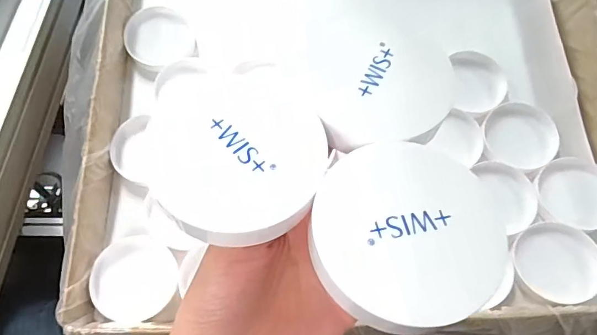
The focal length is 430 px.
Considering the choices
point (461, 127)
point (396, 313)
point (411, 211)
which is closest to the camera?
point (396, 313)

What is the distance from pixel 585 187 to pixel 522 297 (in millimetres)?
134

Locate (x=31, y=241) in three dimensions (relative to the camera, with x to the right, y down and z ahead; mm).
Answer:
(-305, 85, 491)

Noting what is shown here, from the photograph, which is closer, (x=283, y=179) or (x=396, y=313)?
(x=396, y=313)

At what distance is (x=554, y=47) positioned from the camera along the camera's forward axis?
1.680 feet

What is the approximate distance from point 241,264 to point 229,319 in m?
0.024

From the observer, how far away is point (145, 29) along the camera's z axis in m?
0.504

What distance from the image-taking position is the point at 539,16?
1.750ft

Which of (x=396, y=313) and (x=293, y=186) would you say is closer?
(x=396, y=313)

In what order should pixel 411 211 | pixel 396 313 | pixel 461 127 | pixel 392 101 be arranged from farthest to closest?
pixel 461 127, pixel 392 101, pixel 411 211, pixel 396 313

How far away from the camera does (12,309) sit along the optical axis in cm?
46.1

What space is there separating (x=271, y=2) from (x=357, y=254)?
448 mm

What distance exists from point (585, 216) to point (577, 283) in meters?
0.070

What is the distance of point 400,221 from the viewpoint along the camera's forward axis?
0.171 m

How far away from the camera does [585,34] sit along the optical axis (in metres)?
0.491

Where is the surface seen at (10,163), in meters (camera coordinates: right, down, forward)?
(-0.313, -0.004, 0.467)

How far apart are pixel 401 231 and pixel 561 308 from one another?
0.296m

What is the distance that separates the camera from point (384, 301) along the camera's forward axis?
0.155m

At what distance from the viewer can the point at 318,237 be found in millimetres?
166

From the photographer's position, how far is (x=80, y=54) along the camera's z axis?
0.477m

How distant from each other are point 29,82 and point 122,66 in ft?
0.397

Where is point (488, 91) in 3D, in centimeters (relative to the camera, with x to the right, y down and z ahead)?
(21.6, -8.7, 49.0)

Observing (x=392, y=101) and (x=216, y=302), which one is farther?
(x=392, y=101)
